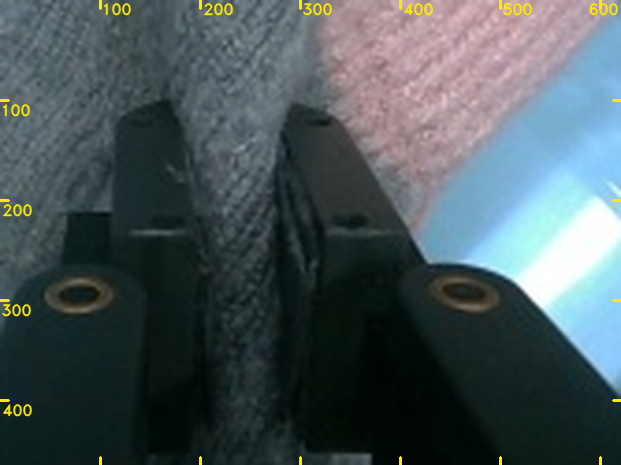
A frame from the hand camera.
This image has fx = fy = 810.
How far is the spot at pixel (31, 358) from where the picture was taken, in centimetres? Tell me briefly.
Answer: 6cm from the camera.
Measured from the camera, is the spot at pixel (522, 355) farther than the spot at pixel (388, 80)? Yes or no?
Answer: no
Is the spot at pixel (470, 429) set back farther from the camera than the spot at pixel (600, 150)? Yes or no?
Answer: no
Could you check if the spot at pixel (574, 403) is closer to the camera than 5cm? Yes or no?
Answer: no
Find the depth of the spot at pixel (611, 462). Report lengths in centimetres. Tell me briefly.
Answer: Roughly 6cm from the viewpoint.
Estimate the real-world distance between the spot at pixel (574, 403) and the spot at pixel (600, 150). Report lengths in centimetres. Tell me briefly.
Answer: 13cm
